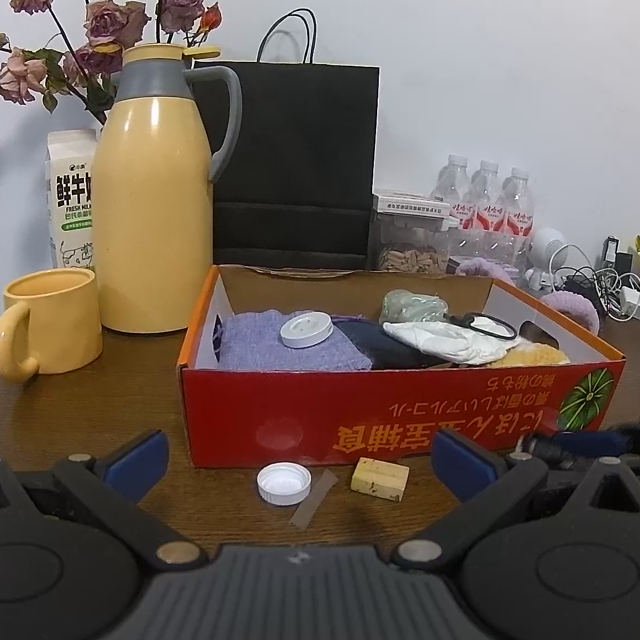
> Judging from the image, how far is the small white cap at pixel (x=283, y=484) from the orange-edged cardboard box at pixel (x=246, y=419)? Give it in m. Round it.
Straight line: 0.04 metres.
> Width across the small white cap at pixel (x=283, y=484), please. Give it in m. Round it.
Somewhere near 0.03 metres.
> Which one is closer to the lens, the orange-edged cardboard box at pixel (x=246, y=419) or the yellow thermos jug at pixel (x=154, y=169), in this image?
The orange-edged cardboard box is nearer.
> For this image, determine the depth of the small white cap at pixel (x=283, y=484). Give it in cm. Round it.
Its depth is about 21 centimetres.
